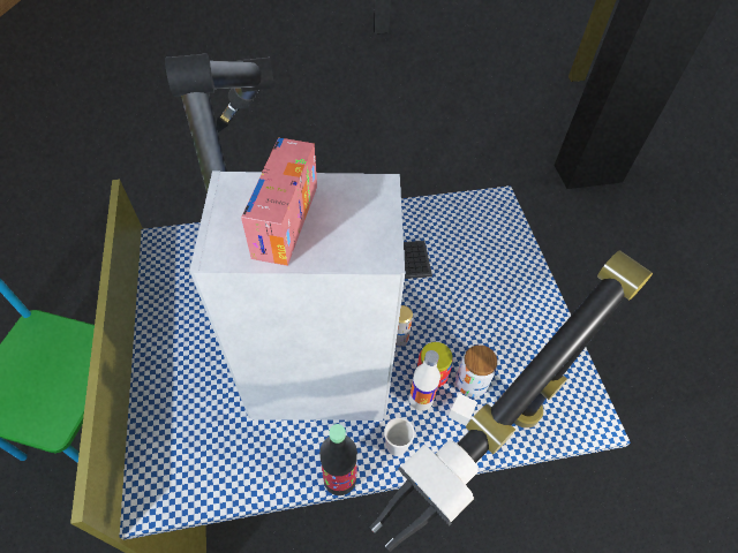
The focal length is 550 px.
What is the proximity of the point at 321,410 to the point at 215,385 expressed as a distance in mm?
295

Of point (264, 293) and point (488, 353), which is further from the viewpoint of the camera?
point (488, 353)

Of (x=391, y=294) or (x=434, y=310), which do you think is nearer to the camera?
(x=391, y=294)

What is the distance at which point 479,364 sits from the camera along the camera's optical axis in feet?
4.26

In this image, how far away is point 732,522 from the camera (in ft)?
6.78

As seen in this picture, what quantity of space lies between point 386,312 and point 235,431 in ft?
1.97

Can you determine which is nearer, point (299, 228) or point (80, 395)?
point (299, 228)

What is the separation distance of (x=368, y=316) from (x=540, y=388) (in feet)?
1.12

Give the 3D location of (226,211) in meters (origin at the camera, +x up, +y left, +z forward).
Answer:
(0.109, 0.239, 0.926)

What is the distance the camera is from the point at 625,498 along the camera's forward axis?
2107mm

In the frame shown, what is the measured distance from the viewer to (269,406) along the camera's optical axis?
4.179 feet

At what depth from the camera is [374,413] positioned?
4.302ft

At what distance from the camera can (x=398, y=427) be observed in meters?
1.29

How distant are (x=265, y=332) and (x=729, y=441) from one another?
215.2 centimetres

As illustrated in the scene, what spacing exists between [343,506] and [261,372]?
1.15m

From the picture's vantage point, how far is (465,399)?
1.34 metres

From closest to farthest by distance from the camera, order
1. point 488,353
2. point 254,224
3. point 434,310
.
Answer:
point 254,224, point 488,353, point 434,310

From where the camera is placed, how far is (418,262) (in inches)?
63.74

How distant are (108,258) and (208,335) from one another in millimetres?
314

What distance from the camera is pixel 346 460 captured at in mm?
1084

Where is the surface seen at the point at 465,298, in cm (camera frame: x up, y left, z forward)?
(-6.4, -27.3, 156.5)

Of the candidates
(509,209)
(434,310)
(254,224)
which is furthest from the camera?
(509,209)

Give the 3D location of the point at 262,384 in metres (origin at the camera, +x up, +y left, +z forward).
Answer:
(-0.230, 0.228, 1.177)
